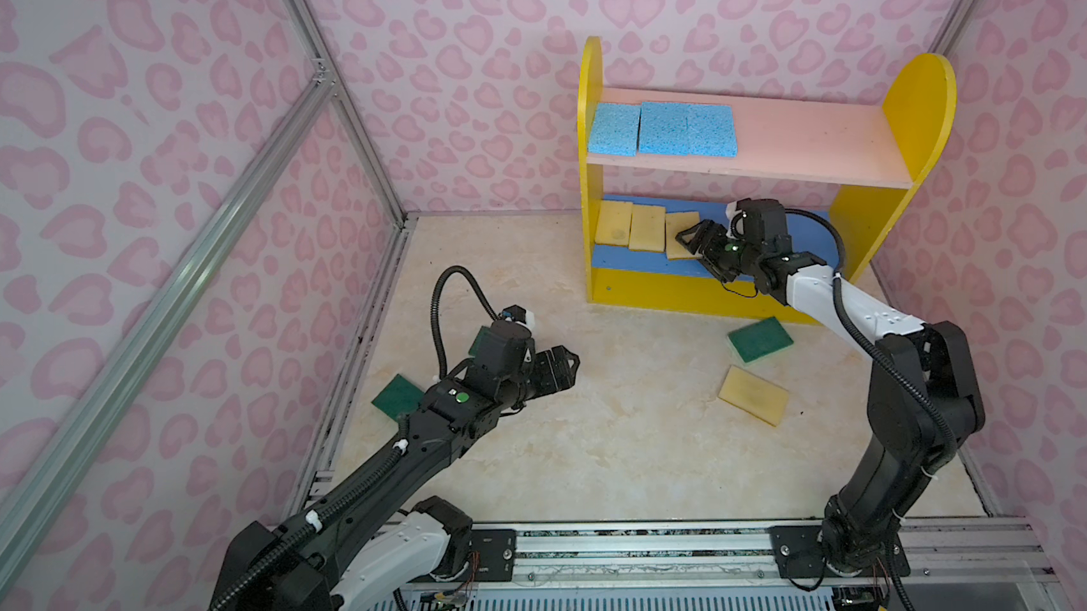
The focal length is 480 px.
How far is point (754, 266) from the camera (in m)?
0.72
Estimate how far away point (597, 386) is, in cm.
93.5
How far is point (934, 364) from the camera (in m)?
0.54
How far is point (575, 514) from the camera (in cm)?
79.7
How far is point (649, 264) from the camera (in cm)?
94.5
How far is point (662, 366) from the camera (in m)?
0.97
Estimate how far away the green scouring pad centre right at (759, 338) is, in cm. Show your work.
True size: about 11.5 cm
Endpoints: (734, 348), (784, 328)
Size in pixels = sqrt((784 - 734)^2 + (348 - 328)^2) = 54 px
Depth = focal length * true size / size in pixels = 480 * 11.5 / 54 = 102.2 cm
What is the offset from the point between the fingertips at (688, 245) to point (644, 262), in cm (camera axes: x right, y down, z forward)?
-8.4, 3.3, 2.3
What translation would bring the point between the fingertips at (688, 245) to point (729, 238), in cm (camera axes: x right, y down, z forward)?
5.5, -1.1, -9.7
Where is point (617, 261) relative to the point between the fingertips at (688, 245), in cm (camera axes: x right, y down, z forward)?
-13.8, 3.0, 1.6
